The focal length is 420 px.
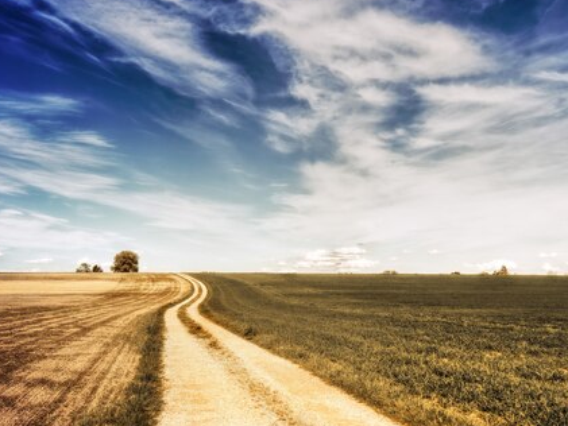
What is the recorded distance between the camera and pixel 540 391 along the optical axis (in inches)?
509

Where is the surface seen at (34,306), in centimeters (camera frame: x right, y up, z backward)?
(-2514, -950, -4196)

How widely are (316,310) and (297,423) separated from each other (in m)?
32.5

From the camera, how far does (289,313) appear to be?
39003 millimetres

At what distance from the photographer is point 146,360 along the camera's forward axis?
1691 centimetres

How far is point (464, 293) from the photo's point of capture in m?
71.3

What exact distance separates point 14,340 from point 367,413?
61.7ft

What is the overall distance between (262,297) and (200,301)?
33.8ft

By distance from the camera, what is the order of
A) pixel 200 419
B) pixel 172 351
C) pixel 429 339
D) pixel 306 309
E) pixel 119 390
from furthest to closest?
pixel 306 309, pixel 429 339, pixel 172 351, pixel 119 390, pixel 200 419

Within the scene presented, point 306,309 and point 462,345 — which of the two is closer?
point 462,345

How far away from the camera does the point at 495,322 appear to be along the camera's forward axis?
32.2m

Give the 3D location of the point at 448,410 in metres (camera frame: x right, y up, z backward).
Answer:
(4.30, -5.19, -11.04)

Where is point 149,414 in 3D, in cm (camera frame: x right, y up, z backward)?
(-338, -507, -1046)

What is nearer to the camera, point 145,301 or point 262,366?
point 262,366

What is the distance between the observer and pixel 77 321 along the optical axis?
101 ft

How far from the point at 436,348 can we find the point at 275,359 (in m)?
7.98

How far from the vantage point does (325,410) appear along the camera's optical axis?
11131mm

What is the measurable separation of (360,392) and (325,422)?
279cm

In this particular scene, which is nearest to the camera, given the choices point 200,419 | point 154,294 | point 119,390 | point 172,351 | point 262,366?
point 200,419

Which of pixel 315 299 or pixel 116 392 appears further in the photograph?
pixel 315 299

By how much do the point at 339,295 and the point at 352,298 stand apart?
6016mm

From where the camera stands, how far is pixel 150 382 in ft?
44.3

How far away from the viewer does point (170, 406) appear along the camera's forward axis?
11.3m
